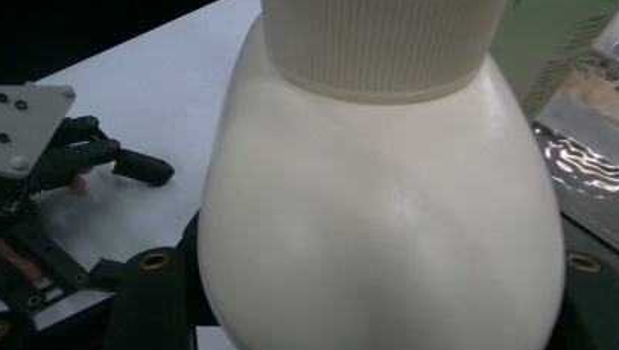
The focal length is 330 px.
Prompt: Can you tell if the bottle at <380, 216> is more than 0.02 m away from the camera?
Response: yes

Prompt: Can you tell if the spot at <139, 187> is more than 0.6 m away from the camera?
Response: no

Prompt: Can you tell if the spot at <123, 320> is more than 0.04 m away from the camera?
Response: yes

